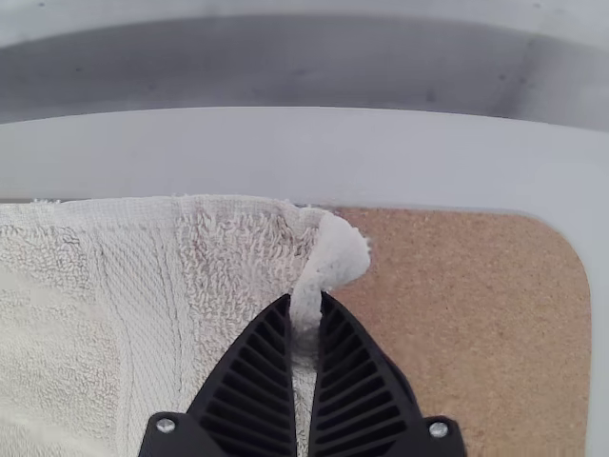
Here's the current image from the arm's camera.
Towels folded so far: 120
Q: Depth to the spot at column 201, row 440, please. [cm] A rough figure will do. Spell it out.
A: Nine centimetres
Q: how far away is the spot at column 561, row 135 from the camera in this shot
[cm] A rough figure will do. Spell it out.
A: Twenty-five centimetres
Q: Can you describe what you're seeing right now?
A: My black gripper fingers are pinching the corner of a white terry cloth that lies over a brown, speckled surface with a pale border.
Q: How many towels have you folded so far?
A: 120 towels
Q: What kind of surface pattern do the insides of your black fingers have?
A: Parallel ridges
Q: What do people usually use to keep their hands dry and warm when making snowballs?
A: Gloves or mittens
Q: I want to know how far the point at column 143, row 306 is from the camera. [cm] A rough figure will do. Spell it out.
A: Twenty-two centimetres
